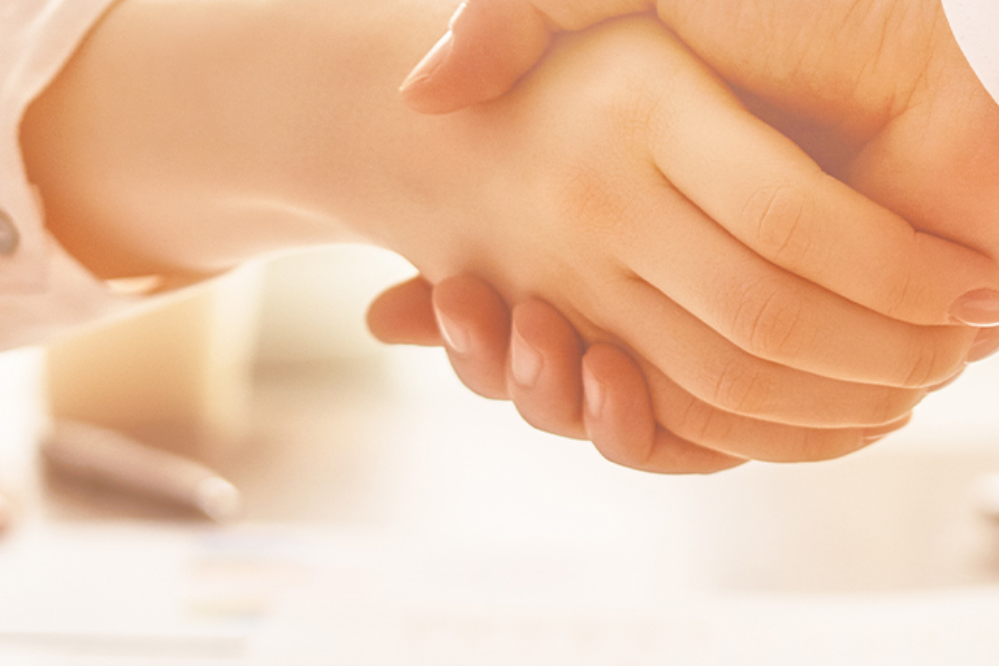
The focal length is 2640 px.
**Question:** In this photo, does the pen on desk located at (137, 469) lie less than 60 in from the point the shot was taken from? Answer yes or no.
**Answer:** Yes

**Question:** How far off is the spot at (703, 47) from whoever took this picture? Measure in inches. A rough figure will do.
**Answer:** 21 in

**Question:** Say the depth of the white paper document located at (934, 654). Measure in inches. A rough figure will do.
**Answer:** 24 in

